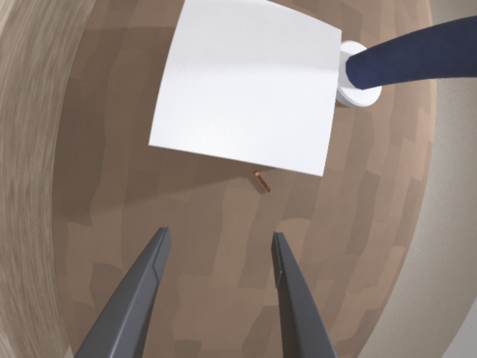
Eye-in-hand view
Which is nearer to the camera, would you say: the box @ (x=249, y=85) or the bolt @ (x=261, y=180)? The box is closer to the camera.
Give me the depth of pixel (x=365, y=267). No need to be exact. Roughly 33 centimetres from the viewpoint.
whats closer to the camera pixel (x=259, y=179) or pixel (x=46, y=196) Looks like pixel (x=259, y=179).
